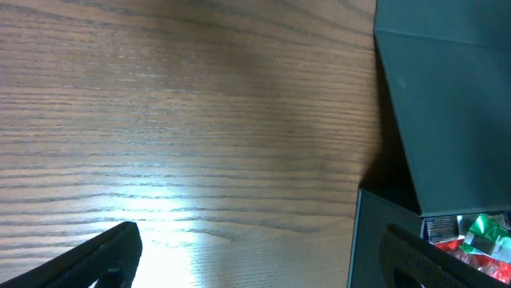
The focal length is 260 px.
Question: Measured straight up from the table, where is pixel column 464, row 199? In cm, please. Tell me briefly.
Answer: It's 8.1 centimeters up.

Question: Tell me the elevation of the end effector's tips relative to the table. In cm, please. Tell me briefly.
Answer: The tips are 14.9 centimeters up.

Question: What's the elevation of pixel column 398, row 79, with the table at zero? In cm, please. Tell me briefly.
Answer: It's 2.8 centimeters up.

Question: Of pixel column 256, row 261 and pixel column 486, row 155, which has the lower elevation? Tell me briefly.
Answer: It's pixel column 256, row 261.

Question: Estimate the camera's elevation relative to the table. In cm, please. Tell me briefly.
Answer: The camera is at 23.5 centimeters.

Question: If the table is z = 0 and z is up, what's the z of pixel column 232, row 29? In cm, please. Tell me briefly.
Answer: It's 0.0 centimeters up.

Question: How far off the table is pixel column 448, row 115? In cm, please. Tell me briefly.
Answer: Its height is 4.5 centimeters.

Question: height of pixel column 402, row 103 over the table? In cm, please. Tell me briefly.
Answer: It's 3.9 centimeters up.

